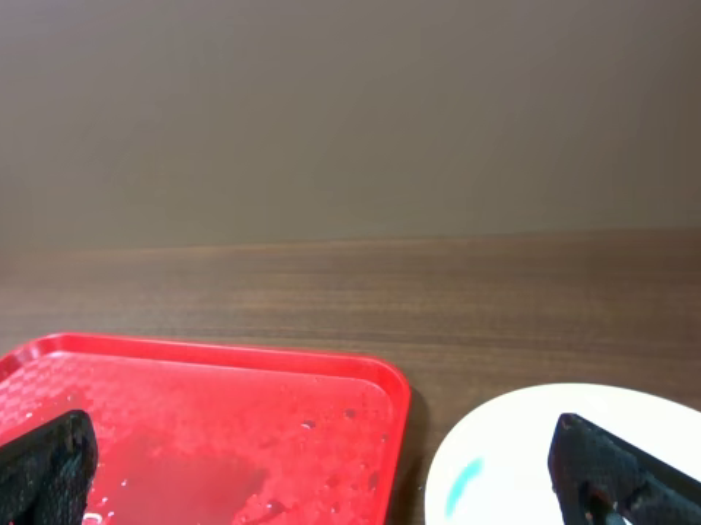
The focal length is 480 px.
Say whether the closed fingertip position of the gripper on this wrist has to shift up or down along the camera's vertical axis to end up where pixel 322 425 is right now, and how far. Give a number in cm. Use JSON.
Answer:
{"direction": "down", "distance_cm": 8.3}

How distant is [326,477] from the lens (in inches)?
11.82

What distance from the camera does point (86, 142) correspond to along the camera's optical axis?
0.660 metres

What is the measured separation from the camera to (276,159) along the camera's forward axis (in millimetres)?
621

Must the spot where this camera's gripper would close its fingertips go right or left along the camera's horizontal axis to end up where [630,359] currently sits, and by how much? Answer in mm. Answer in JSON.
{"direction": "right", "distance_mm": 220}

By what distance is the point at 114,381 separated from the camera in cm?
41.5

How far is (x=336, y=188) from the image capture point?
624 mm

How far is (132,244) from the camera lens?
72.9 centimetres

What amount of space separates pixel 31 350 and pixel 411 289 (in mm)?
397

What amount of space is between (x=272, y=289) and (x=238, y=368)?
0.481 feet

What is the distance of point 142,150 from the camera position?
2.136ft

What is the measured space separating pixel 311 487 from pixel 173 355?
0.205m

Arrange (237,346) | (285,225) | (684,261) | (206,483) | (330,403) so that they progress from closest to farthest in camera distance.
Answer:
(206,483) < (330,403) < (237,346) < (684,261) < (285,225)

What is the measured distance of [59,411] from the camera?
15.13 inches

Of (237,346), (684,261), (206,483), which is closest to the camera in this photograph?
(206,483)

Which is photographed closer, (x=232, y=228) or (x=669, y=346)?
(x=669, y=346)

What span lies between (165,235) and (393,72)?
41.0cm

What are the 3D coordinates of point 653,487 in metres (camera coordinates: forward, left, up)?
(0.069, -0.043, -0.032)

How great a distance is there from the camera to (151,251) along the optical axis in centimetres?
70.6

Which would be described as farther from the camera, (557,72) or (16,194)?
(16,194)

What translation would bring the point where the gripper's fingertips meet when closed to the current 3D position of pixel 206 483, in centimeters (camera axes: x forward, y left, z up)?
(21.0, 8.9, -11.1)

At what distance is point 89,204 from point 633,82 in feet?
2.412

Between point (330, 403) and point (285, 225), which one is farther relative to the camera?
point (285, 225)

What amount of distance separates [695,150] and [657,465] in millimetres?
582

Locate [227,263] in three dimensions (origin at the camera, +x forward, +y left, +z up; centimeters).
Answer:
(63.0, 16.7, -0.1)

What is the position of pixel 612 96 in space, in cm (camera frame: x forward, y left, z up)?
(52.0, -28.0, 17.8)

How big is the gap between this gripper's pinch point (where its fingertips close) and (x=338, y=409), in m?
0.271
